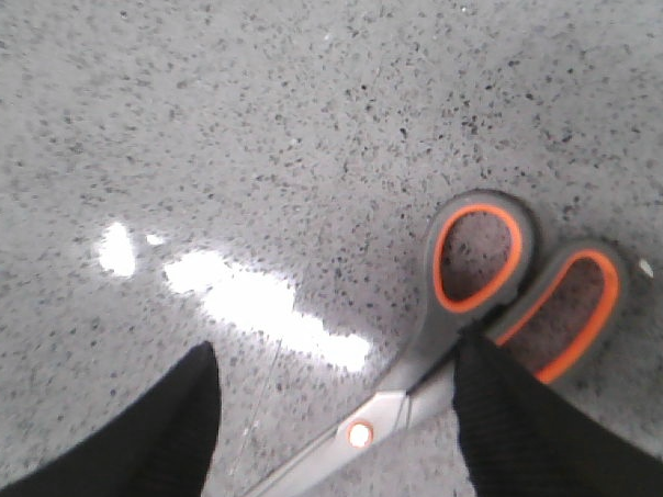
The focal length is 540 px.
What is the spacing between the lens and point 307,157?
22.2 centimetres

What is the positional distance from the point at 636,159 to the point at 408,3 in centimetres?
10.8

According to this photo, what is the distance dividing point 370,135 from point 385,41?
1.50 inches

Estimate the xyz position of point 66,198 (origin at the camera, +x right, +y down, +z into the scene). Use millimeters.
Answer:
(-114, -22, 235)

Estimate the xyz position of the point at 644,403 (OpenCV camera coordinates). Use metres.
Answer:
(0.121, 0.060, 0.209)

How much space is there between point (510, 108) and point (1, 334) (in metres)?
0.237

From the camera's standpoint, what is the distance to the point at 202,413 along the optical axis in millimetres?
98

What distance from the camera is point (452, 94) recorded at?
0.700 ft

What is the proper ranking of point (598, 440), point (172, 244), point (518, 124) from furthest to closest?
point (172, 244)
point (518, 124)
point (598, 440)

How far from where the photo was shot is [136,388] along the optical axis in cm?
23.6

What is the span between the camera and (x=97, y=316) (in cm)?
23.7

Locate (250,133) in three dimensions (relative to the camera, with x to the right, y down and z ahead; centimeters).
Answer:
(-3.4, -4.8, 22.4)

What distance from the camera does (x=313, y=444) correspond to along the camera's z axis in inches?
8.82

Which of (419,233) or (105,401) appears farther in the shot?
(105,401)

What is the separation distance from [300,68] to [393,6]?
4.5cm

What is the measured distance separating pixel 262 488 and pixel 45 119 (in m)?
0.182

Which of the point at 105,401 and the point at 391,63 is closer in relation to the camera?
the point at 391,63

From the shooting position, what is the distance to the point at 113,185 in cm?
23.3

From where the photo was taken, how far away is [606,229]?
20.8cm

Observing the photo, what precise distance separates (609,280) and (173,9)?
205 mm

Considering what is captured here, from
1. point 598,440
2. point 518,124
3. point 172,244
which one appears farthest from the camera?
point 172,244

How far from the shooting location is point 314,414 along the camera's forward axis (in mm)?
226
